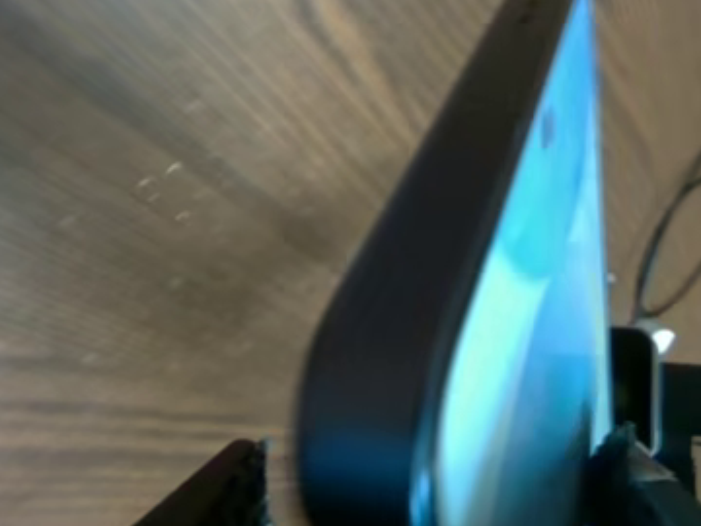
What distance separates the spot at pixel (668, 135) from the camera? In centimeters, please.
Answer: 44.1 cm
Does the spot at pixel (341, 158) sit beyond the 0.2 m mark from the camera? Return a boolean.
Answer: true
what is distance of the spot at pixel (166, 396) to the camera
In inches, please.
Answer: 11.0 in
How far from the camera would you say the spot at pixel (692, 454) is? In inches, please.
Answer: 7.9 in
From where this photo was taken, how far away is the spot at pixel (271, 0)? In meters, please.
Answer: 0.217 m
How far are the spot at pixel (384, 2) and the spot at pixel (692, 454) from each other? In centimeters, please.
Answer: 19.8 cm
